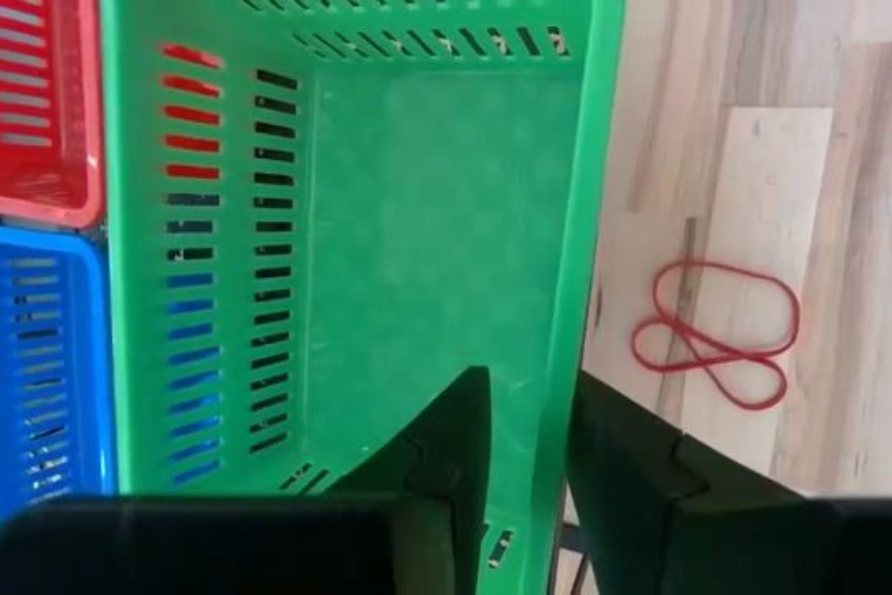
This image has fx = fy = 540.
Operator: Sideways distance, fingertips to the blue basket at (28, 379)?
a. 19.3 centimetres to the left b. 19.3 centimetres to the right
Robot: a
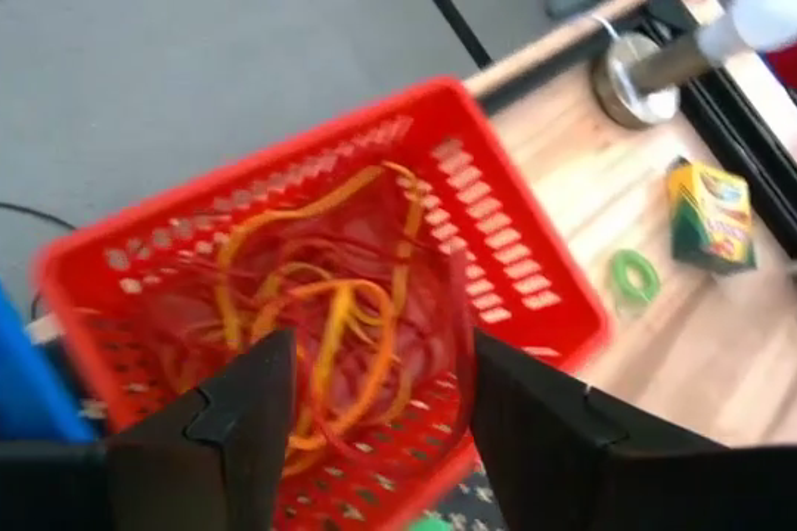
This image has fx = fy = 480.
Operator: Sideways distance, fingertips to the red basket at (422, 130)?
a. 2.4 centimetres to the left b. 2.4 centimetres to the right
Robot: b
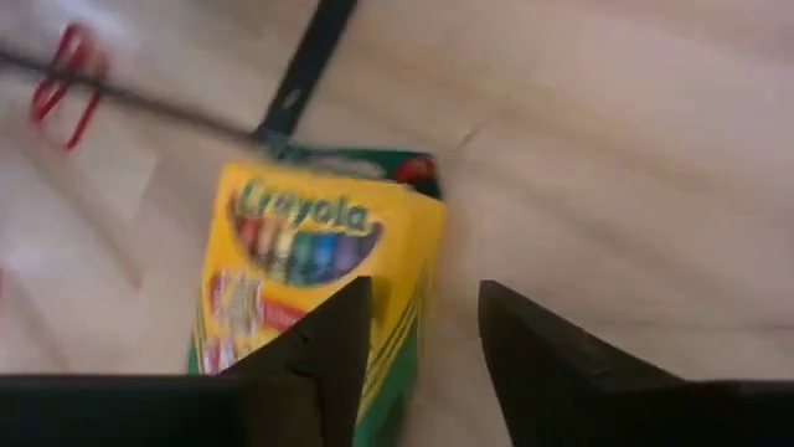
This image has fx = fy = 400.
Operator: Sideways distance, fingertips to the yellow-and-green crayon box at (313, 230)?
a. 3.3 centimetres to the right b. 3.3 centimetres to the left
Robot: b
